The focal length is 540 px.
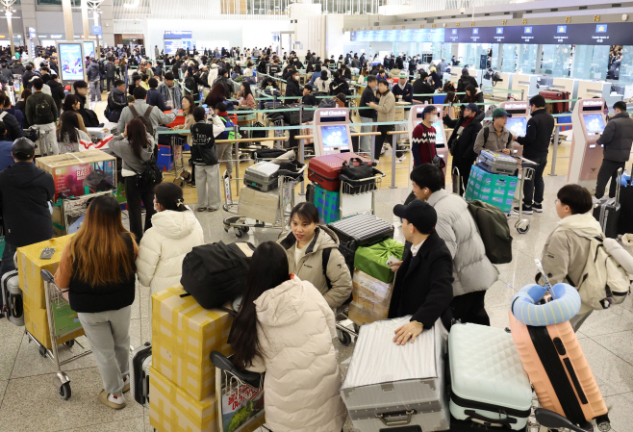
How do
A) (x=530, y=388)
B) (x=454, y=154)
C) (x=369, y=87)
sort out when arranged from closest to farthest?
(x=530, y=388) < (x=454, y=154) < (x=369, y=87)

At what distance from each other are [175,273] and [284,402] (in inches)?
48.7

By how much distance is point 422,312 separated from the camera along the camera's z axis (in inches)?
108

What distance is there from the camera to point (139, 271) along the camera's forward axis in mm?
3336

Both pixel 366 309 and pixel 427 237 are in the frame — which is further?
pixel 366 309

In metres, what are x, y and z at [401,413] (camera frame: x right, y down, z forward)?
(0.37, 0.86, 2.36)

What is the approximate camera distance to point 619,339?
437 centimetres

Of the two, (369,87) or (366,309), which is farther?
(369,87)

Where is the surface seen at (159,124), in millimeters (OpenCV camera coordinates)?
(-2453, -1426, 8391)

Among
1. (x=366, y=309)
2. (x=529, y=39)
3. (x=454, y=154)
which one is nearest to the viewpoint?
(x=366, y=309)

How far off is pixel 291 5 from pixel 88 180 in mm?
32018

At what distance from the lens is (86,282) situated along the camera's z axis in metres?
3.13

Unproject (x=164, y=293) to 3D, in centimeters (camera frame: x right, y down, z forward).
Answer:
(-81, 41, 286)

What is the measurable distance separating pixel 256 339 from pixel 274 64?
22491 millimetres

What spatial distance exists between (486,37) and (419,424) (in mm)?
17372

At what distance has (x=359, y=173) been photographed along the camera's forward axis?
5586mm

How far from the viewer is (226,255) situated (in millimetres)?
2750

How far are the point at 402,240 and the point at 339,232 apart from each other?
8.55ft

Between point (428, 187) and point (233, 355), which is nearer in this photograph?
point (233, 355)

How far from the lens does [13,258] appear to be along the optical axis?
448 cm

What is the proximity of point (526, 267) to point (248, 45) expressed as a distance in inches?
1495

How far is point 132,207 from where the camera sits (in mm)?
6113

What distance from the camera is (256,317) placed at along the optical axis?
8.07 ft
